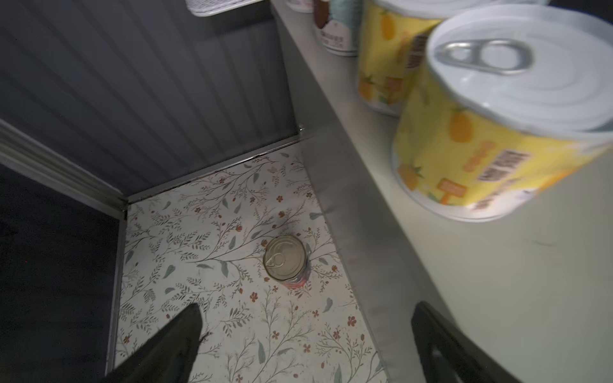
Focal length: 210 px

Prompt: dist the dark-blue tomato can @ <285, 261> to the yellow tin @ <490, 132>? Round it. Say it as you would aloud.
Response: thirty-three centimetres

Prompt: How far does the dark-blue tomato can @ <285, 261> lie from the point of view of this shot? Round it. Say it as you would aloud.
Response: thirty-six centimetres

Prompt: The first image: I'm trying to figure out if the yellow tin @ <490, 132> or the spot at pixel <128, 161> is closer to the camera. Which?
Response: the yellow tin @ <490, 132>

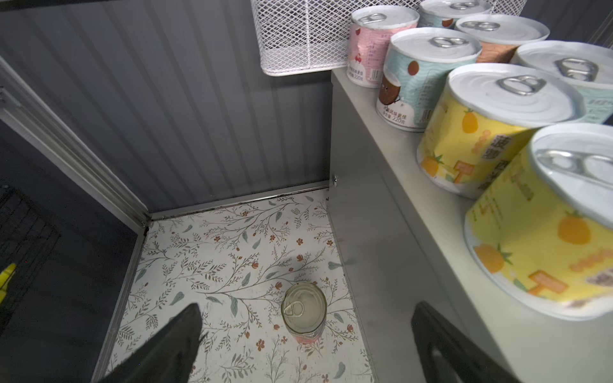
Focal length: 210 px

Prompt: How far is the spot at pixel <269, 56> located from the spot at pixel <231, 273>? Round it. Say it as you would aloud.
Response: forty-two centimetres

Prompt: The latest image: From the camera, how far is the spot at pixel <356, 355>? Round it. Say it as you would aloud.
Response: thirty-nine centimetres

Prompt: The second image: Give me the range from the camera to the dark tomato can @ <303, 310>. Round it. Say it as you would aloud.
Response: thirty-five centimetres

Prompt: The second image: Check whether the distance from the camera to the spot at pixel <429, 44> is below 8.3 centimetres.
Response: no

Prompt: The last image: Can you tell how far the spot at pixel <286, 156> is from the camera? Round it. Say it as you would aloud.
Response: fifty-nine centimetres

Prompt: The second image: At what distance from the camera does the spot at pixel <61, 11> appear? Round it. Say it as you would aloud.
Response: thirty-two centimetres

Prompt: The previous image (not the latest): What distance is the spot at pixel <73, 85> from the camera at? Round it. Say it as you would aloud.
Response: thirty-eight centimetres

